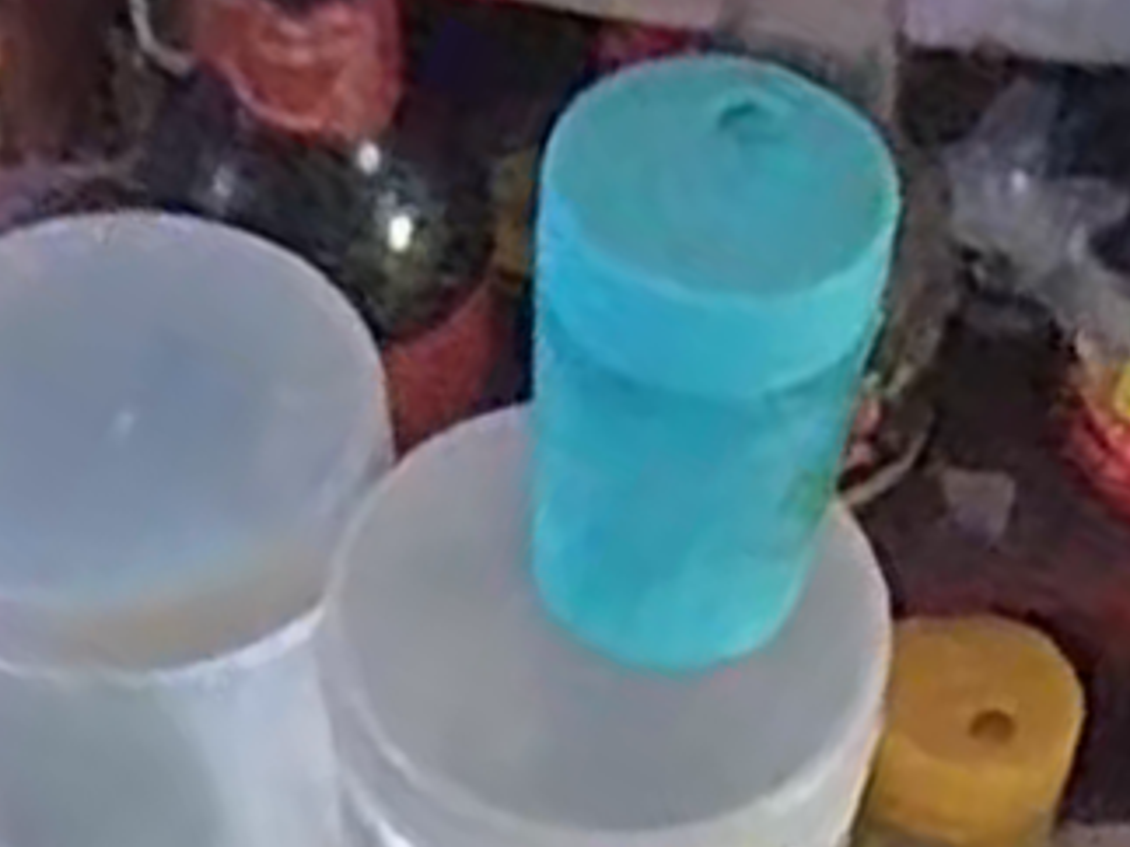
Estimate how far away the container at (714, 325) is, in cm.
40.8
